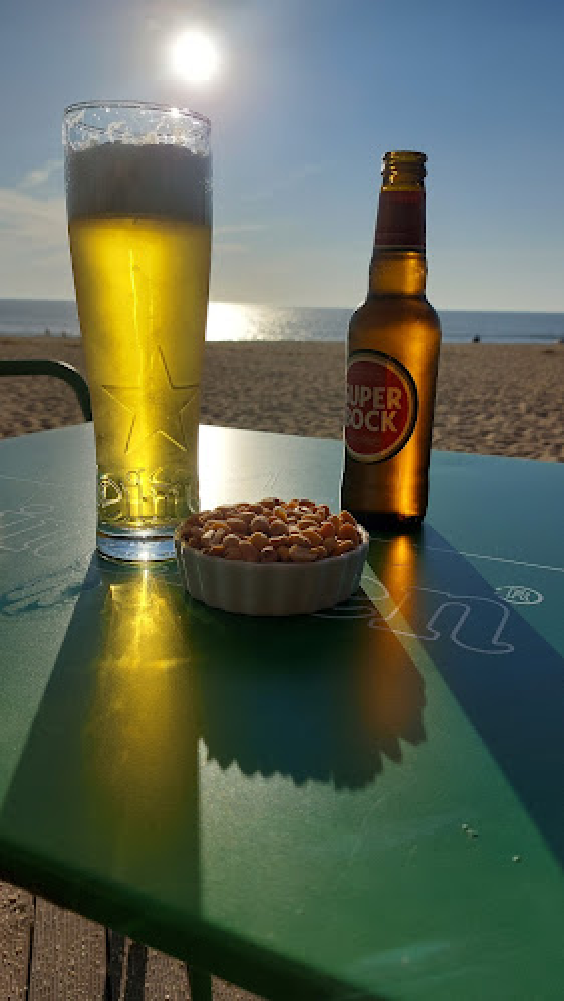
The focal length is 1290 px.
**Distance from camera to the brown glass bottle seen at (394,364): does it exceed 31 centimetres?**
yes

**I'd like the distance from the camera to the beer glass seen at (139,307).**
64.5 centimetres

**Which one is closer to the lens, the bottle neck seen at (400,229) or the white ceramic bowl seen at (271,580), in this image?**
the white ceramic bowl

**Need depth of the peanut pile seen at (271,532) from the camera.**
60.2 centimetres

**Which is nearest the camera out of the spot at (263,711) and the beer foam seen at (139,181)?**
the spot at (263,711)

**Looking at this photo, what's the depth of the spot at (310,687)?**
52.6 centimetres

**Is the separation between the spot at (59,737) and the camera under 100 centimetres?**
yes

**From the beer foam seen at (139,181), how far is the spot at (263,711)?**
27.4 centimetres

